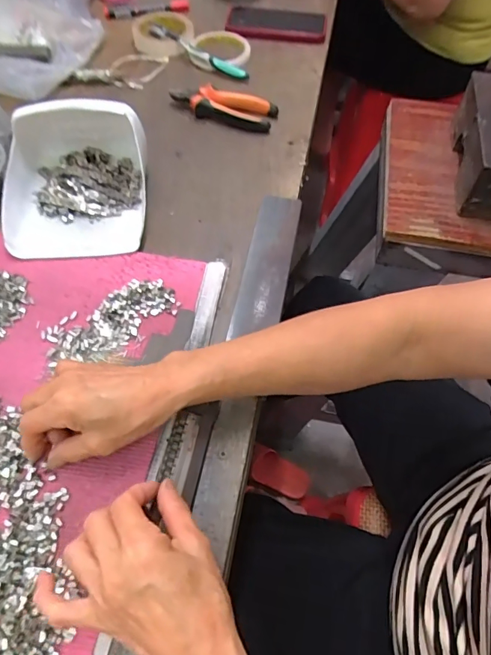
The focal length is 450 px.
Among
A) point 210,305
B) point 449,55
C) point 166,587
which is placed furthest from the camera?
point 449,55

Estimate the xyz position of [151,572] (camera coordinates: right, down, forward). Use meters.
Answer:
(-0.056, 0.147, 0.267)

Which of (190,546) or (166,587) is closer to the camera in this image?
(166,587)

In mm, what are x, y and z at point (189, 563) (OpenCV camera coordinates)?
(-35, 149, 281)

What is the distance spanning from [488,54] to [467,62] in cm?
4.4

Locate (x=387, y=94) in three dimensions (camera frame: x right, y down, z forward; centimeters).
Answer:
(35.6, -58.2, 113.1)

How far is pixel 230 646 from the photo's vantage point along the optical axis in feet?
0.87

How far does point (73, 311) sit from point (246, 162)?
30.2 cm

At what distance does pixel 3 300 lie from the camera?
0.46m

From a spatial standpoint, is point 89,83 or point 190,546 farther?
point 89,83

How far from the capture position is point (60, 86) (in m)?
0.67

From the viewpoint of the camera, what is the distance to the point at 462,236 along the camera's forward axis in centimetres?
57.8

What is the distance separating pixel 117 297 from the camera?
458mm

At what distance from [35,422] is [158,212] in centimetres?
29.2

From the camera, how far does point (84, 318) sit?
45.4 cm

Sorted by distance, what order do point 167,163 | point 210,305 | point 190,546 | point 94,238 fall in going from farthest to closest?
point 167,163, point 94,238, point 210,305, point 190,546

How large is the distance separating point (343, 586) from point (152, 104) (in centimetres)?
67.1

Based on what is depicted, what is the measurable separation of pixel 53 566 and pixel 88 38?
2.396 ft

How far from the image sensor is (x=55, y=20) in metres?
0.71

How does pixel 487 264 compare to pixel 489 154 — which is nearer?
pixel 489 154

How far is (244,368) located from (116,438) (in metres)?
0.11

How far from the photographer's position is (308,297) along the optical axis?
2.249 ft

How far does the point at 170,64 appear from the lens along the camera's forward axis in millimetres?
721
